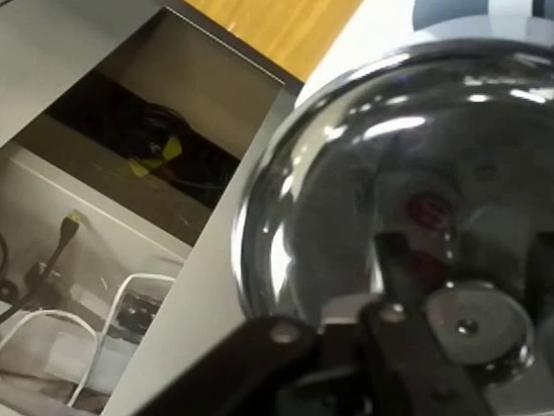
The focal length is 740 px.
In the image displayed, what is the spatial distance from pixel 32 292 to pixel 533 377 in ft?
2.329

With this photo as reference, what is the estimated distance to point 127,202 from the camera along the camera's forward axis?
2.894 feet

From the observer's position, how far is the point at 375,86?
16.9cm

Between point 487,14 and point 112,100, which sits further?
point 112,100

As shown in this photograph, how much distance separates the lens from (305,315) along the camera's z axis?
192 mm

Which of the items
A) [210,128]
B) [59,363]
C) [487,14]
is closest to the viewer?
[487,14]

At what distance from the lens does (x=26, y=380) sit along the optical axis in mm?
717

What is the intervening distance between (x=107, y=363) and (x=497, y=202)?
618 millimetres

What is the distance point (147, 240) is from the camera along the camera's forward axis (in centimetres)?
78.6

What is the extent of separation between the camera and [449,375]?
10.1 centimetres

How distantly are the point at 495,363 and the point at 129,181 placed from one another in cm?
82.6

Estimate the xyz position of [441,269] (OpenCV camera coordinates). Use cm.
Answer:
(3.9, 1.5, 17.5)

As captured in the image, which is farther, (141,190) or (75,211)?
(141,190)

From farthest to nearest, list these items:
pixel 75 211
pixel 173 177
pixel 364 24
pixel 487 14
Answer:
pixel 173 177 > pixel 75 211 > pixel 364 24 > pixel 487 14

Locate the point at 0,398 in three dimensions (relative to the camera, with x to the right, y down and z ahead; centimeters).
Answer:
(-24.0, 16.6, 67.7)

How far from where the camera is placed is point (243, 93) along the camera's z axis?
1.077 meters

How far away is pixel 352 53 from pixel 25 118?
0.525 m

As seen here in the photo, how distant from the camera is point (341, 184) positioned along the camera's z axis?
17.6cm

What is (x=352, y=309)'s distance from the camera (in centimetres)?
13.8

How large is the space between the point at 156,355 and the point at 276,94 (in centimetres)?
53.8

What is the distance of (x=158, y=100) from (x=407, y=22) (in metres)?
0.878

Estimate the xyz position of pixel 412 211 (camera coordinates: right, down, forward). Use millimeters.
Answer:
(33, 1, 175)

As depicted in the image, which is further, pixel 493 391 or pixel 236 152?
pixel 236 152
